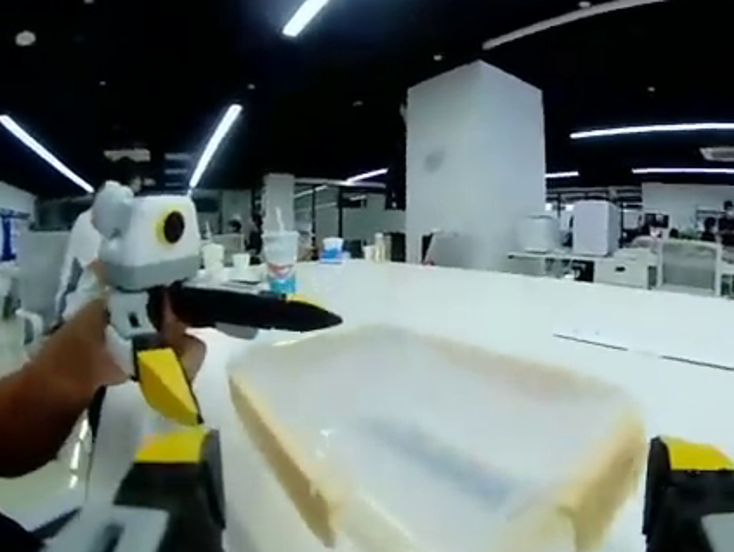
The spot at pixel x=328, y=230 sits 5.65 meters from the camera.
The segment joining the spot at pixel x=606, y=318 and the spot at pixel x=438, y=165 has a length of 3.00 meters.
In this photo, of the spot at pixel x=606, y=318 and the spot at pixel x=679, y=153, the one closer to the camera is the spot at pixel x=606, y=318.
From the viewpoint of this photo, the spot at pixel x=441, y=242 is 2.02 meters away.
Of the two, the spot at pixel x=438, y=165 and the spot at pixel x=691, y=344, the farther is the spot at pixel x=438, y=165.
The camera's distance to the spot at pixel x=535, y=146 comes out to 3.26 meters.
